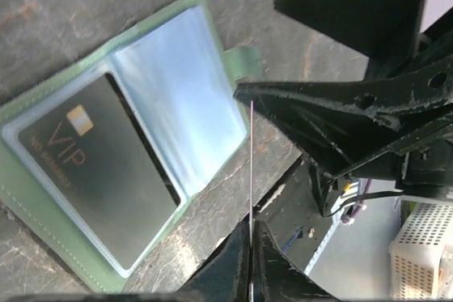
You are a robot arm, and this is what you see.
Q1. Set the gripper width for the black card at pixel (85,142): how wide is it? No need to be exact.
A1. 5 centimeters

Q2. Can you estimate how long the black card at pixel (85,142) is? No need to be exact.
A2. 9 centimeters

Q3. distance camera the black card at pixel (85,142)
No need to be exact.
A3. 16 centimeters

